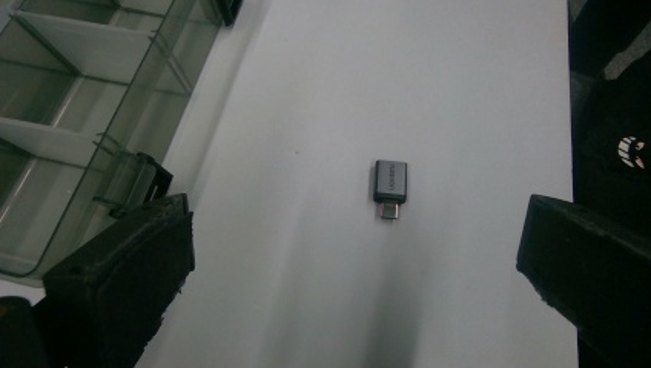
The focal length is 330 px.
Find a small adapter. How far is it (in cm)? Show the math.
Position in the image: (389, 192)
Opposite edges: (389, 161), (389, 218)
Size in pixels = 218 - 161 = 57 px
Physical size ~ 2.6 cm
Distance = focal length * physical size / size in pixels = 330 * 2.6 / 57 = 15.1 cm
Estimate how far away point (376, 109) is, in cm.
17.2
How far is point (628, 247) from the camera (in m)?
0.062
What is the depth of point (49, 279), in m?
0.051
